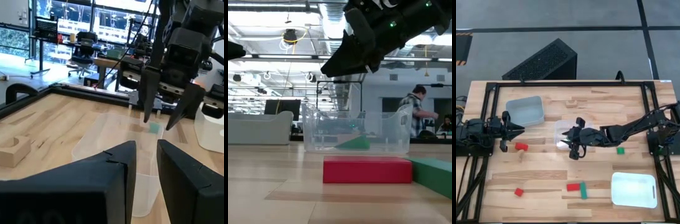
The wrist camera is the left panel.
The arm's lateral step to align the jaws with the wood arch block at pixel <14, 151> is 21.0 cm left.
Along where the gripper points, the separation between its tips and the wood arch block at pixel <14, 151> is 21.0 cm.
